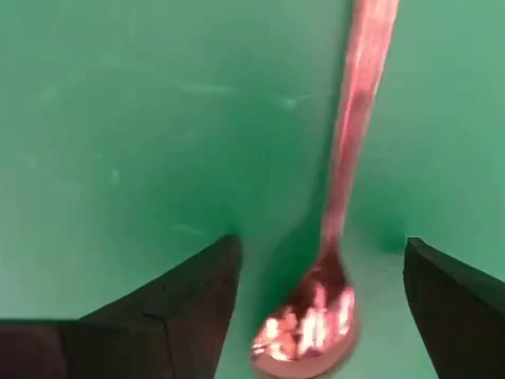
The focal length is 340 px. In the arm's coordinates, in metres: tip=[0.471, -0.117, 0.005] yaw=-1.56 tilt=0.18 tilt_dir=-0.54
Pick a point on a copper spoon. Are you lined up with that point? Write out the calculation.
Copper spoon: at (312, 315)
Where the gripper would land: (320, 246)
Error right in the image ≈ -0.003 m
Error up in the image ≈ -0.024 m
Image right, in the arm's axes = (cos(yaw), sin(yaw)) = (cos(-1.56), sin(-1.56)) = (0.011, -1.000)
Image up, in the arm's axes = (-sin(yaw), cos(yaw)) = (1.000, 0.011)
Move = error right * image right + error up * image up = -0.003 * (0.011, -1.000) + (-0.024) * (1.000, 0.011) = (-0.024, 0.003) m
Target = tip + move = (0.471, -0.117) + (-0.024, 0.003) = (0.447, -0.114) m
Distance to move = sqrt((-0.024)^2 + 0.003^2) = 0.024 m
Lined up (within 0.02 m)? 0.024 >= 0.02, so no
